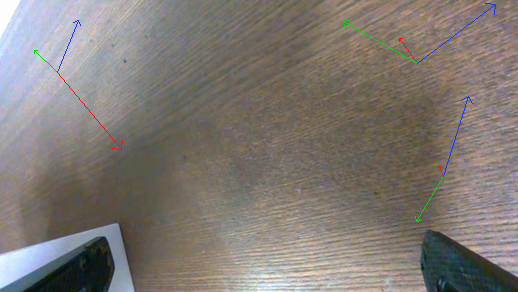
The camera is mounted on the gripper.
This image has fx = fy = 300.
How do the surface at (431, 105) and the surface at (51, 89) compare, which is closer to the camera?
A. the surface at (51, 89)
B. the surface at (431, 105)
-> B.
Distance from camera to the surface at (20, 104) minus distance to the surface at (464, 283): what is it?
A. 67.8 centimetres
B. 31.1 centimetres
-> B.
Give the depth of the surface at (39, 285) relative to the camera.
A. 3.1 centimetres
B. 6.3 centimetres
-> B.
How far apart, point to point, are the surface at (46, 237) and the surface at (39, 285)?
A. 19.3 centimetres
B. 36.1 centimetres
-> B.
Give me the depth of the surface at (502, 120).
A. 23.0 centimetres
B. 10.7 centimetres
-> B.
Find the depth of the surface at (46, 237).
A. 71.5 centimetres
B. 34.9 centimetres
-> B.
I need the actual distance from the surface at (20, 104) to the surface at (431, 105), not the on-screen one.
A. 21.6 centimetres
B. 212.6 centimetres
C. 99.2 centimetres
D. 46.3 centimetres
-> D.
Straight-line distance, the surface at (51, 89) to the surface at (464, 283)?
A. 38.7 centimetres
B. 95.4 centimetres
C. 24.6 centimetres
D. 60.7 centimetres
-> A.
